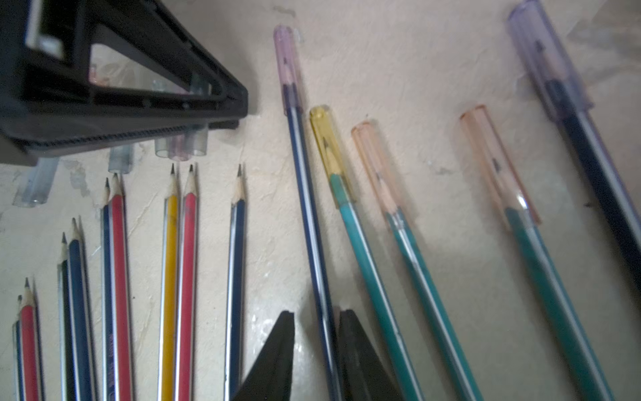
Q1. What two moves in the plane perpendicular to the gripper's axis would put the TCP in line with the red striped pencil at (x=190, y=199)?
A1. 0.072 metres left, 0.031 metres up

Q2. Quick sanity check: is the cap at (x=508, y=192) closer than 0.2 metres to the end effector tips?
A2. yes

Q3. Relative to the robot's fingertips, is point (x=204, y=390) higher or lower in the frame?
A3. lower

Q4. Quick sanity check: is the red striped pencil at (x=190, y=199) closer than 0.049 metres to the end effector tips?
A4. no

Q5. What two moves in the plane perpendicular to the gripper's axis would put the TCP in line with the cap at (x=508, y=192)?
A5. 0.072 metres right, 0.052 metres up

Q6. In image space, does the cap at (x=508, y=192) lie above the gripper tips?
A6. yes

